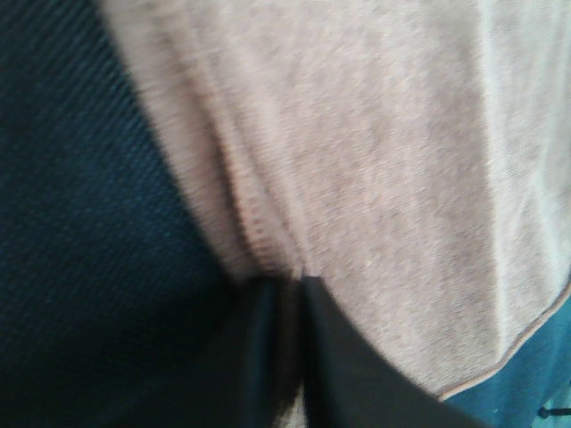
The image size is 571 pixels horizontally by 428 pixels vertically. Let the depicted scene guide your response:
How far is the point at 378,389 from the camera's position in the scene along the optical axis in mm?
69

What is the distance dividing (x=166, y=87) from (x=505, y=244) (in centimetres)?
17.2

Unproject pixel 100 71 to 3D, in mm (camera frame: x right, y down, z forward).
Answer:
(-36, -24, 88)

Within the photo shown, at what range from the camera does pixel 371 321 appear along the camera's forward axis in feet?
0.48

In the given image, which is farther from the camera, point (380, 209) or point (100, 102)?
point (380, 209)

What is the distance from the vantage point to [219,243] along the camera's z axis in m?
0.11

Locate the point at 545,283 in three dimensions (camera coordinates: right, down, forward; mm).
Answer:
(137, 47, 234)

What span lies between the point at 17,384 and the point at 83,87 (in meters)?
0.06

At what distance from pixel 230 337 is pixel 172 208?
0.03 metres

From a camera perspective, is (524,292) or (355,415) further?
(524,292)

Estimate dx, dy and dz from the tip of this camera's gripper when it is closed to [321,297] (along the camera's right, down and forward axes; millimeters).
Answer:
(9, -8, -18)

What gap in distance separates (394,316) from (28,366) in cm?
11.3

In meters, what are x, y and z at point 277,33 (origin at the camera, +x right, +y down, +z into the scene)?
(-0.002, -0.041, 0.113)

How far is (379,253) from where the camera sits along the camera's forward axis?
0.482ft

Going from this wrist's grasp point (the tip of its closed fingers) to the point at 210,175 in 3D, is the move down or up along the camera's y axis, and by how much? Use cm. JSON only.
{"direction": "up", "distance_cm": 3.6}

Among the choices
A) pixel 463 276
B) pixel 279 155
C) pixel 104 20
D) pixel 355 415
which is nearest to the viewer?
pixel 355 415

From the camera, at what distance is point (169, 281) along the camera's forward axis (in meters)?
0.10

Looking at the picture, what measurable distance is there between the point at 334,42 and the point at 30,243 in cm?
9.2

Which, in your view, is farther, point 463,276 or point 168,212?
point 463,276

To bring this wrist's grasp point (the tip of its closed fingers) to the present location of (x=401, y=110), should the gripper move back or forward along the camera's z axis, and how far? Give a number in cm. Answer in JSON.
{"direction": "forward", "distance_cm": 2.8}

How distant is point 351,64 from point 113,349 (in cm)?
9.8

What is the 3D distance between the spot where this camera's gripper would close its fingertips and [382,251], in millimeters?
44

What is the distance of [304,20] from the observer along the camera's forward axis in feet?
0.39

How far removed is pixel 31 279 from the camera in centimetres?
8.3

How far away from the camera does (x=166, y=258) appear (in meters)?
0.10

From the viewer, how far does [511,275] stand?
0.21 meters

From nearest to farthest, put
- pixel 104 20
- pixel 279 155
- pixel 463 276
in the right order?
1. pixel 104 20
2. pixel 279 155
3. pixel 463 276
